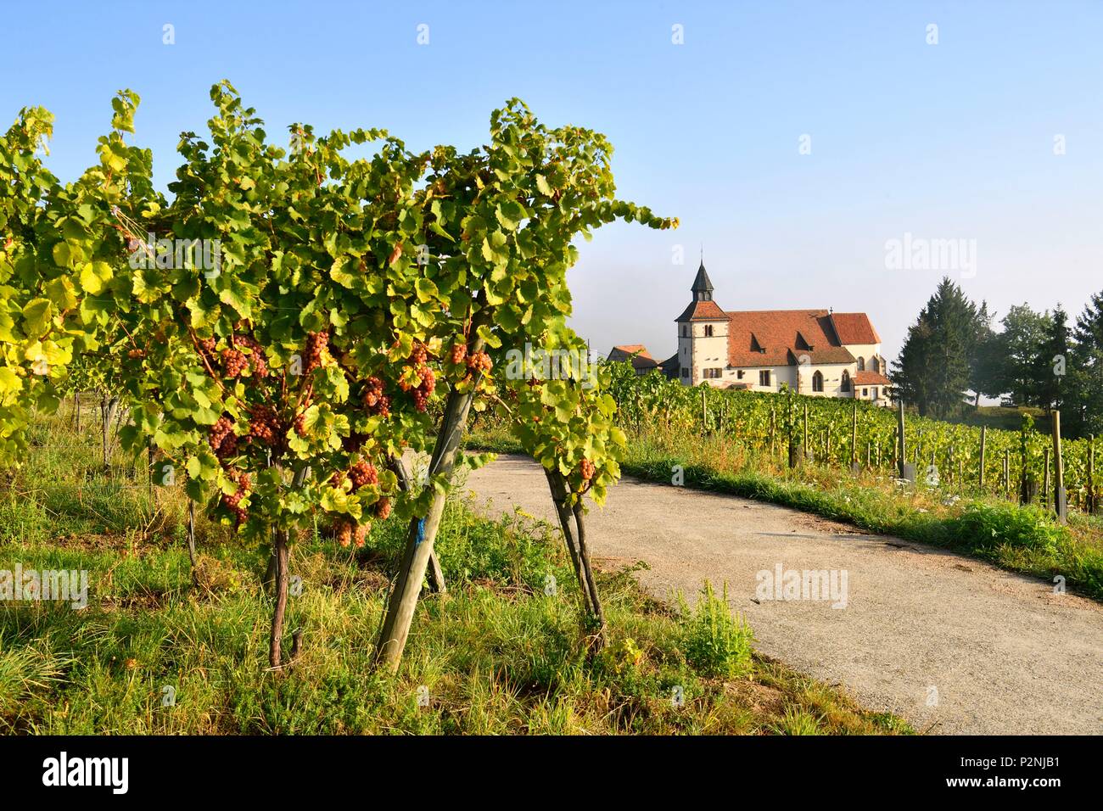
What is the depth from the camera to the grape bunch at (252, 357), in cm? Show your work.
Edges: (237, 334), (265, 377)
Real span across the view ≈ 25.5 cm
Apparent span = sqrt((265 - 237)^2 + (377 - 334)^2) = 51 px
Focal length ≈ 810 px
Depth = focal length * real span / apparent span = 810 * 25.5 / 51 = 405.0 cm
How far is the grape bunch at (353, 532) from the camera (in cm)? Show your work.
Edges: (332, 527), (370, 527)
Real span across the view ≈ 19.7 cm
Apparent span = 370 - 332 = 38 px
Depth = focal length * real span / apparent span = 810 * 19.7 / 38 = 419.9 cm
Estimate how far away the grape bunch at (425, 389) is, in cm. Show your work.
Edges: (430, 367), (419, 411)
Real span across the view ≈ 23.3 cm
Apparent span = sqrt((430 - 419)^2 + (411 - 367)^2) = 45 px
Depth = focal length * real span / apparent span = 810 * 23.3 / 45 = 419.4 cm
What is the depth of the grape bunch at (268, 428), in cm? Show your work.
Edges: (266, 405), (266, 446)
Real span across the view ≈ 20.5 cm
Apparent span = 446 - 405 = 41 px
Depth = focal length * real span / apparent span = 810 * 20.5 / 41 = 405.0 cm
